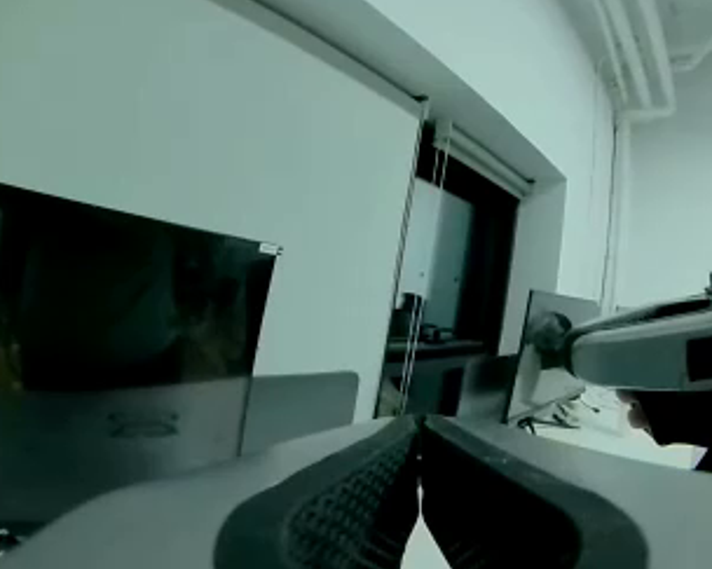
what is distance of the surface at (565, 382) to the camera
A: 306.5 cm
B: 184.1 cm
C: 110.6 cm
C

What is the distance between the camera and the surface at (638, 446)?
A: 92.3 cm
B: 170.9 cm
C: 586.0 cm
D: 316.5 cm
A

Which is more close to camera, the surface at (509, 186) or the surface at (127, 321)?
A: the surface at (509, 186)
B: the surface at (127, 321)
B

